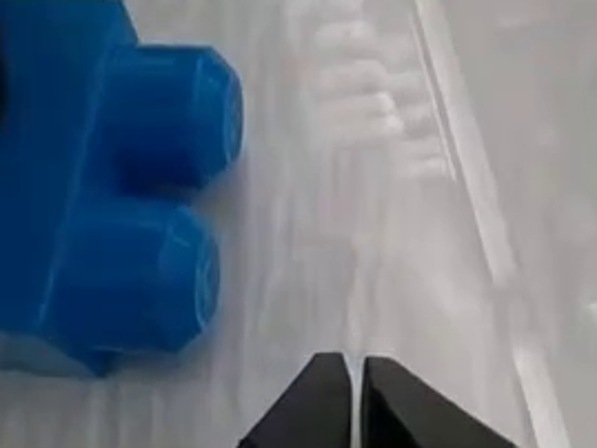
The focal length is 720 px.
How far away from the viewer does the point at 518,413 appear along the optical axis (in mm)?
127

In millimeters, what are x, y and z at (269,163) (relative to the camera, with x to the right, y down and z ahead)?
(-6, -13, 154)

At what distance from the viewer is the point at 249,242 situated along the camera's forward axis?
146mm

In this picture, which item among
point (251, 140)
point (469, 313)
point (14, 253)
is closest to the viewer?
point (14, 253)

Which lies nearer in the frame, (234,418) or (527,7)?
(234,418)

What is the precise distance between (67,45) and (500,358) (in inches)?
3.76

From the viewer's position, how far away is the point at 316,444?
2.89 inches

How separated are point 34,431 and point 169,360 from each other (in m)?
0.029

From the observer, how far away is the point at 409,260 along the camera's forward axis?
0.463 ft

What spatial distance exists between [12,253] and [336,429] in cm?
6.4

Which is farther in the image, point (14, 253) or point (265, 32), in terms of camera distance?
point (265, 32)

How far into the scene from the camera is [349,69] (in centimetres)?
16.3

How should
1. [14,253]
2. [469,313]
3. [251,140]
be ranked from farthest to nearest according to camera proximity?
[251,140] → [469,313] → [14,253]

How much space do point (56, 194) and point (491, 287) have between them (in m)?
0.081

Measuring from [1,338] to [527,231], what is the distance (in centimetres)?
9.8

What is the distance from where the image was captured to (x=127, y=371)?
0.446 ft

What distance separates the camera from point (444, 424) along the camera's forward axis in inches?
3.12

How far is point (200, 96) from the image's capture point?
128mm

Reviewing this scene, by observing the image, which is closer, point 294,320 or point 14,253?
point 14,253

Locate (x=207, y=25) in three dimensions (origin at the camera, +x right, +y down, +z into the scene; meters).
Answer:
(-0.022, -0.046, 0.172)

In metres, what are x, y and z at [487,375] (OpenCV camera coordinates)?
(0.034, 0.028, 0.130)

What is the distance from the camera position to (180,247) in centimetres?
11.7
